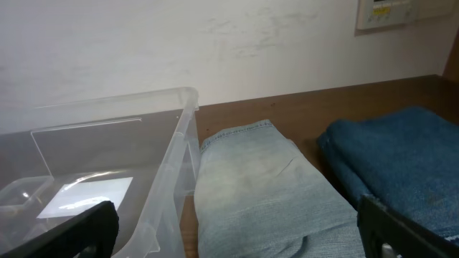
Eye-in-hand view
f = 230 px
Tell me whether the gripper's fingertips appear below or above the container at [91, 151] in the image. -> below
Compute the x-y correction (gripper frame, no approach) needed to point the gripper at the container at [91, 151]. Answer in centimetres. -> left by 23.5 cm, down by 13.0 cm
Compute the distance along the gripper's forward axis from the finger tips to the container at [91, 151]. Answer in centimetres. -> 27.0 cm
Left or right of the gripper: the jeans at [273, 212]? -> right
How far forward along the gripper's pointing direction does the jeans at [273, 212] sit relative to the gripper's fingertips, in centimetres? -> 11.5 cm
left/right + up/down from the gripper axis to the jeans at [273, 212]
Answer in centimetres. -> right by 4.8 cm, down by 11.2 cm
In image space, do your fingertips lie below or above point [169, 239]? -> above
